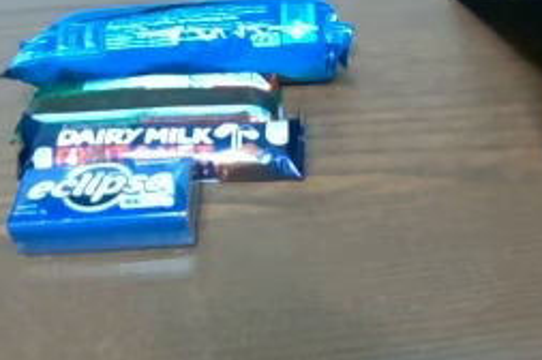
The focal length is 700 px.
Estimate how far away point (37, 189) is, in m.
0.31
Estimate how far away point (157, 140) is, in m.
0.33
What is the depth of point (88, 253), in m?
0.31
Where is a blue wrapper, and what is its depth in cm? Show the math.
Location: (275, 35)
Opposite edges: (26, 42), (351, 37)
Apparent span = sqrt((351 - 26)**2 + (42 - 37)**2) = 325 px
Physical span ~ 17.0 cm
Distance from the camera = focal length * physical span / apparent span = 700 * 17.0 / 325 = 36.6 cm
